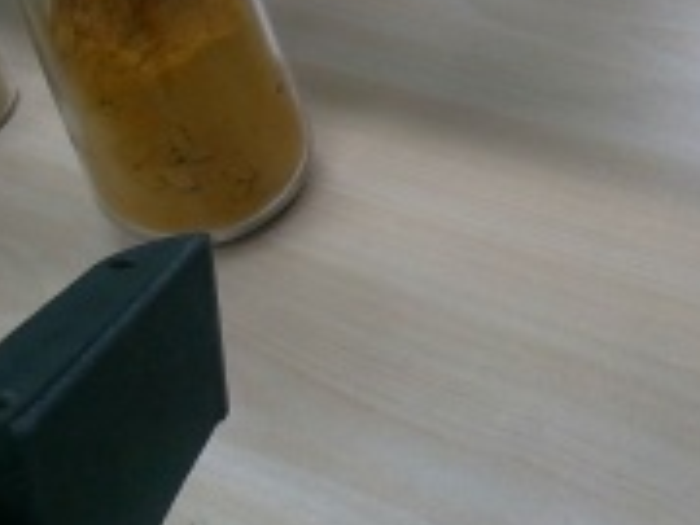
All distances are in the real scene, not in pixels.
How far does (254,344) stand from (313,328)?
0.48 inches

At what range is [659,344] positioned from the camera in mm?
162

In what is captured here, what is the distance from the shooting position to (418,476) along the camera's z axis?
154 mm

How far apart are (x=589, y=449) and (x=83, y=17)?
0.122 m

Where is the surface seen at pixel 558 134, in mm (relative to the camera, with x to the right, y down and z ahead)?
(53, -32, 207)

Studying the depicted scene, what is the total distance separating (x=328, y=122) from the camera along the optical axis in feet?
0.740

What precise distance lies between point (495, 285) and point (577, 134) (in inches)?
2.08

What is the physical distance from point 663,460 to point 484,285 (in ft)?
0.173

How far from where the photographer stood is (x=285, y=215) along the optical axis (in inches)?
8.06

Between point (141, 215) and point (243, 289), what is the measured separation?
2.7 centimetres

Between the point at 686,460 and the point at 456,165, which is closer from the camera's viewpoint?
the point at 686,460

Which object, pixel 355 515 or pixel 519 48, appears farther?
pixel 519 48

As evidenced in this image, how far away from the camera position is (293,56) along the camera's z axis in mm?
249

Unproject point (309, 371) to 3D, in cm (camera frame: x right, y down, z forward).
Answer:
(-0.7, 2.2, 17.4)

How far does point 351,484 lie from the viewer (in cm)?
15.6

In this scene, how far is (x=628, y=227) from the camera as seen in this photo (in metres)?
0.183

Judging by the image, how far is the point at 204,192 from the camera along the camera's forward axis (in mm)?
186

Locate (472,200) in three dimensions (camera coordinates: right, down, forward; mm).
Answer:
(29, -15, 197)

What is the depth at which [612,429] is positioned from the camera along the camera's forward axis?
0.152 meters

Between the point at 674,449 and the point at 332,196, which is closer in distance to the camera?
the point at 674,449
